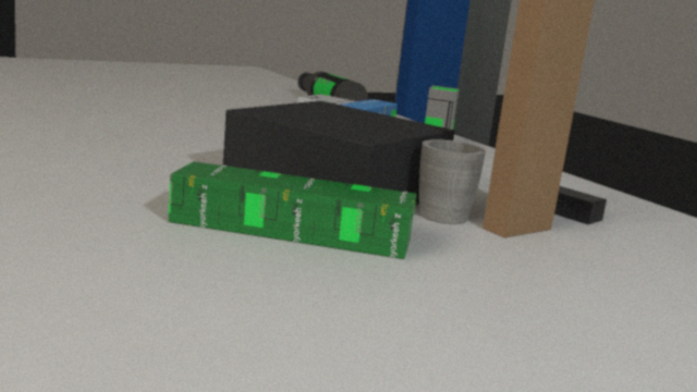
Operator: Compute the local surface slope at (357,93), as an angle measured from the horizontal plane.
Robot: around 90°
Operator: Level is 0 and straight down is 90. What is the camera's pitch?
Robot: around 16°
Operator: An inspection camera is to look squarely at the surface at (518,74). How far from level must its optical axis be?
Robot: around 0°
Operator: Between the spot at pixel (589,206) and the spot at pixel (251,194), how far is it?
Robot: around 296 mm
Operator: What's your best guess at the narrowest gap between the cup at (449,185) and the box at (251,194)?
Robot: around 52 mm
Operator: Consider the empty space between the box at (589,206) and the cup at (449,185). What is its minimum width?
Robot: around 82 mm
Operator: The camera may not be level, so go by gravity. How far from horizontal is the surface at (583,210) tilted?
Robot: around 90°
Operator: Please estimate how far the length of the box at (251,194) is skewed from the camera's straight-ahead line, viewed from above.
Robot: around 82°
